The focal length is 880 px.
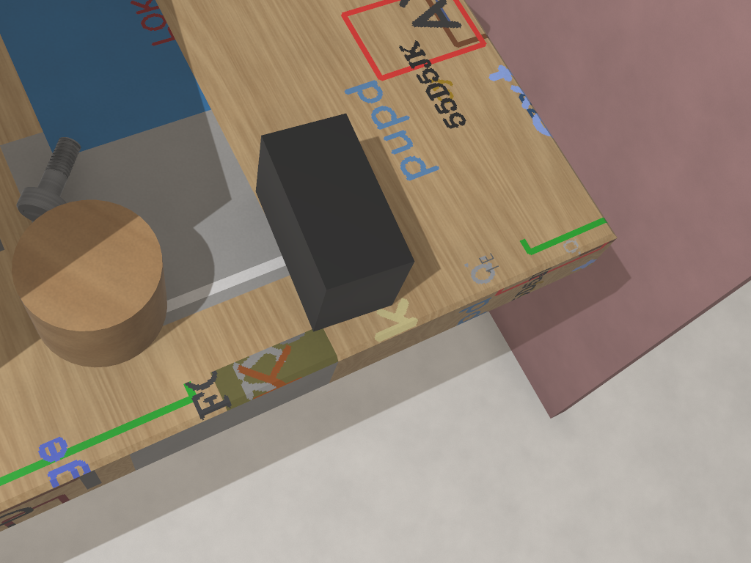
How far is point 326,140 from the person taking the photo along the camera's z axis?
0.946 ft

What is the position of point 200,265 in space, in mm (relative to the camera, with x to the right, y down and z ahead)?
(-60, -5, 304)

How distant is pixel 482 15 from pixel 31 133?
57.9 centimetres

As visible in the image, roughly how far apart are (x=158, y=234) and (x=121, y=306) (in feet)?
0.175

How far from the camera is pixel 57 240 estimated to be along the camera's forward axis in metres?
0.262

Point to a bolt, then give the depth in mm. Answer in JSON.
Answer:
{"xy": [50, 181], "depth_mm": 294}

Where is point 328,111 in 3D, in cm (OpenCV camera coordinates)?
(-1.8, -6.5, 33.8)

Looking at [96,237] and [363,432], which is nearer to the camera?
[96,237]

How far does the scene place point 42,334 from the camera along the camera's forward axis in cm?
27.0

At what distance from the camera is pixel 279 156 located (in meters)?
0.283

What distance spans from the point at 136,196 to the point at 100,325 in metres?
0.070

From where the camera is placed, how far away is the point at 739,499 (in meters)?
0.996

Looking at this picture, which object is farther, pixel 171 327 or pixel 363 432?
pixel 363 432

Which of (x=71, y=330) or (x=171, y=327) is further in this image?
(x=171, y=327)

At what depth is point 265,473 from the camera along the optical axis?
0.917 meters

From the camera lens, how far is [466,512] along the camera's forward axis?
93.7 cm

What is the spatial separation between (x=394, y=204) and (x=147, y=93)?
0.101 m

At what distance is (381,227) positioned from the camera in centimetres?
27.9
